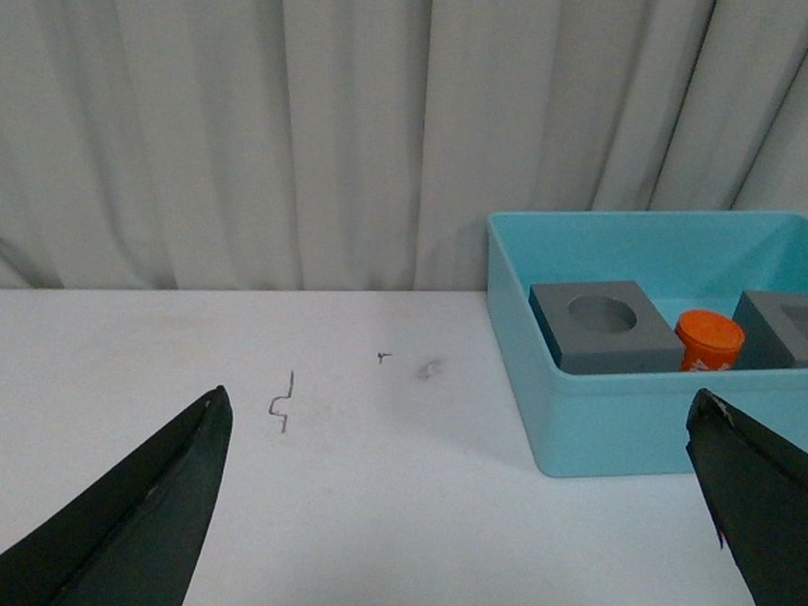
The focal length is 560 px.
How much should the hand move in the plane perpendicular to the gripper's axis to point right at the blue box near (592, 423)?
Right: 11.6 centimetres / down: 19.1 centimetres

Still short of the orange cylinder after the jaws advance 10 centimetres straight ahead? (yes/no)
Yes

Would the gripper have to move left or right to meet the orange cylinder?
Right

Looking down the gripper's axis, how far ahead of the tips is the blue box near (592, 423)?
18.5 centimetres

